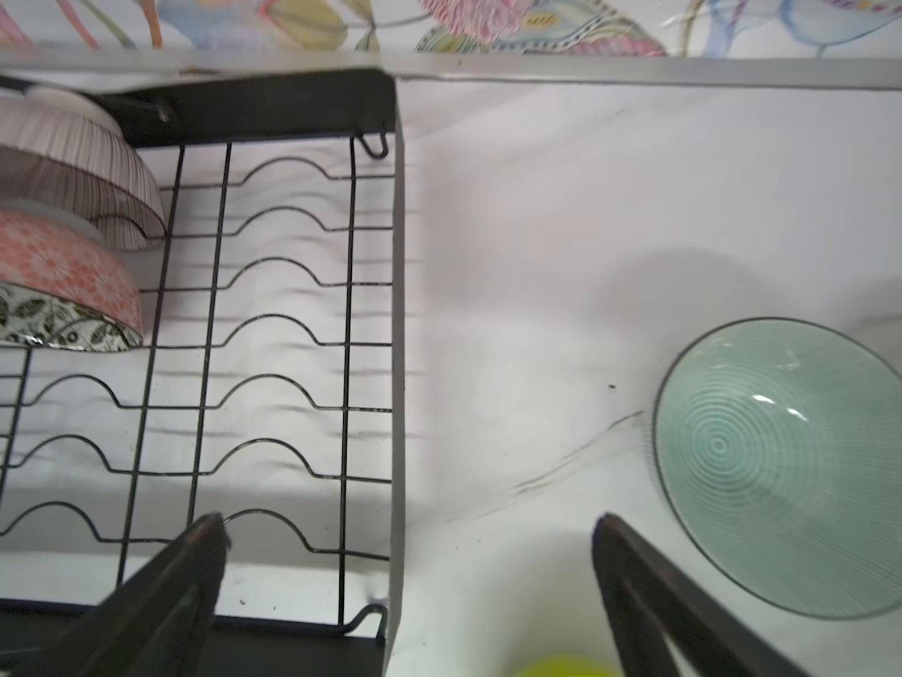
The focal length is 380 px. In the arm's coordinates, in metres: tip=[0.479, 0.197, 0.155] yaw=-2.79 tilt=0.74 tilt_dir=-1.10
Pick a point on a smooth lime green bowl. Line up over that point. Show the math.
Smooth lime green bowl: pixel (803, 466)
Spot straight below the gripper: (426, 477)
Offset right in the picture: about 0.190 m
Offset up in the picture: about 0.006 m
Picture right, in the arm's axes = (cos(yaw), sin(yaw)) = (cos(-2.79), sin(-2.79)) = (-0.939, -0.344)
Picture up, in the arm's axes = (-sin(yaw), cos(yaw)) = (0.344, -0.939)
Move = offset right * picture right + offset up * picture up = 0.190 * (-0.939, -0.344) + 0.006 * (0.344, -0.939) = (-0.176, -0.071) m
New position = tip + move = (0.479, 0.197) + (-0.176, -0.071) = (0.303, 0.126) m
Length of the move = sqrt((-0.176)^2 + (-0.071)^2) = 0.190 m
Lined up to begin with (within 0.02 m)? 0.190 >= 0.02, so no
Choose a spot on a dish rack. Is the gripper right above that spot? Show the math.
Dish rack: pixel (51, 459)
Spot straight below the gripper: (426, 477)
Offset right in the picture: about -0.245 m
Offset up in the picture: about 0.010 m
Picture right, in the arm's axes = (cos(yaw), sin(yaw)) = (cos(-2.79), sin(-2.79)) = (-0.939, -0.344)
Picture up, in the arm's axes = (-sin(yaw), cos(yaw)) = (0.344, -0.939)
Move = offset right * picture right + offset up * picture up = -0.245 * (-0.939, -0.344) + 0.010 * (0.344, -0.939) = (0.233, 0.075) m
New position = tip + move = (0.479, 0.197) + (0.233, 0.075) = (0.712, 0.272) m
Length of the move = sqrt(0.233^2 + 0.075^2) = 0.245 m
Lined up (within 0.02 m)? 0.245 >= 0.02, so no
